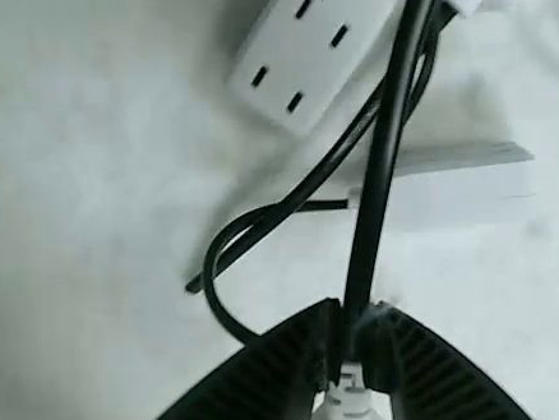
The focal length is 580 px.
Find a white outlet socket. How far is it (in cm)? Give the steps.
Pixel: (306, 36)
Opposite edges: (268, 3), (357, 67)
Size in the image = √((357 − 268)² + (67 − 3)²) = 110 px
Actual size ≈ 3.1 cm
Distance from the camera = focal length × actual size ÷ size in the image = 580 × 3.1 ÷ 110 = 16.3 cm
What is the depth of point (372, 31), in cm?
17.2
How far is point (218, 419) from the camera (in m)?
0.09
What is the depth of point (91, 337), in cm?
20.7
